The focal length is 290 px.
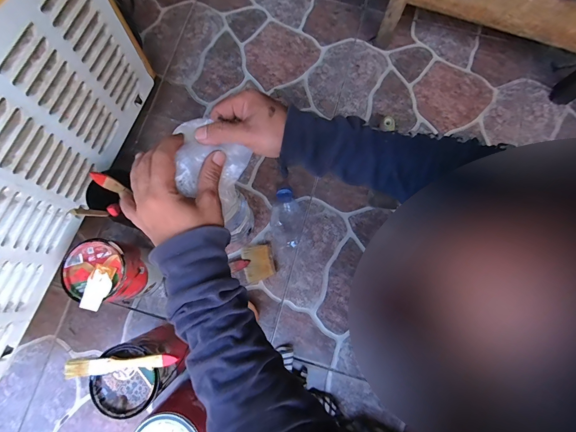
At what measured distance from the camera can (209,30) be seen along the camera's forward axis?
0.70 m

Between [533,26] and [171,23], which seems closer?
[533,26]

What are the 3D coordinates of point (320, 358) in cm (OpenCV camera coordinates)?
(6.1, 27.1, 54.4)

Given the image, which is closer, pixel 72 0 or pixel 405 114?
pixel 72 0

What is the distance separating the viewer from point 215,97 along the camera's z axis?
661 mm

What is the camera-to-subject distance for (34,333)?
0.55m

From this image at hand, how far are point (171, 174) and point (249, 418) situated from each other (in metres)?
0.21

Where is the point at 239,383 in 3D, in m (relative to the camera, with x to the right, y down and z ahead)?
(-0.037, 0.128, 0.220)

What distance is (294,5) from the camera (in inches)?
28.10

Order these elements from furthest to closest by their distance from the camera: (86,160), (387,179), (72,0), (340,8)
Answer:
1. (340,8)
2. (86,160)
3. (72,0)
4. (387,179)

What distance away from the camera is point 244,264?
553 mm

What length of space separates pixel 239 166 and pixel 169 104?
1.522ft

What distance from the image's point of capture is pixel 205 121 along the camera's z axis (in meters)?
0.31

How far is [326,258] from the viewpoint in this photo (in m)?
0.58

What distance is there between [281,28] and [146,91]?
0.36m

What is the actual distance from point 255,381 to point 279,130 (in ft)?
0.72

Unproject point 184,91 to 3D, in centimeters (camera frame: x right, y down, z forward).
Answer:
(-23.6, -28.6, 66.1)

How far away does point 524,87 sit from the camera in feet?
2.24

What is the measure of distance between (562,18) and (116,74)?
0.79 m

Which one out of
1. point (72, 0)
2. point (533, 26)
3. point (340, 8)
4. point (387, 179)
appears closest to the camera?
point (387, 179)

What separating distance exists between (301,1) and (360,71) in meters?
0.24

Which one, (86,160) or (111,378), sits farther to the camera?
(86,160)

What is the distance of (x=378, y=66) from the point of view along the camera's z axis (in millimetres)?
672
